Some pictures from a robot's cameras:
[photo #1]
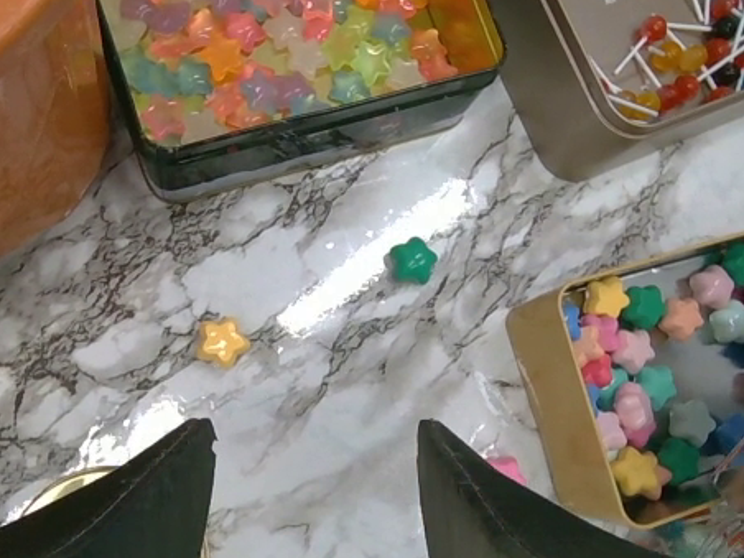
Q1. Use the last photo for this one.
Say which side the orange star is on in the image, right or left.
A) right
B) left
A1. B)

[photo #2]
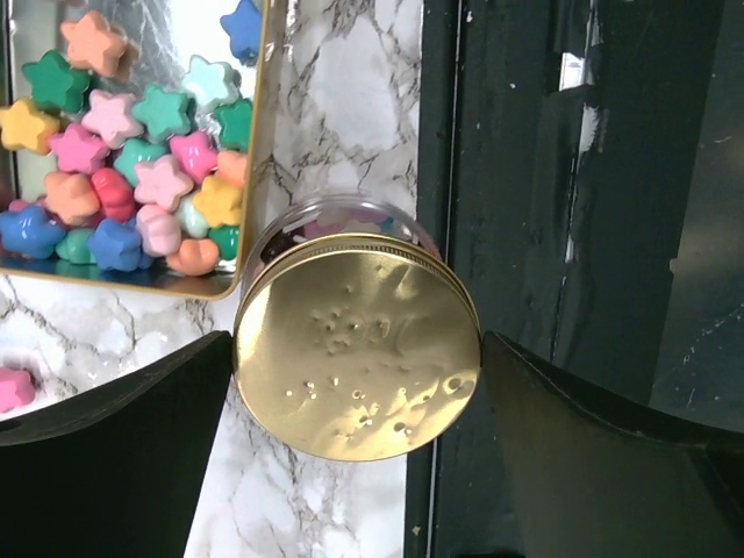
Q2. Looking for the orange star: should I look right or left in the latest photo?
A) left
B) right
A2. A)

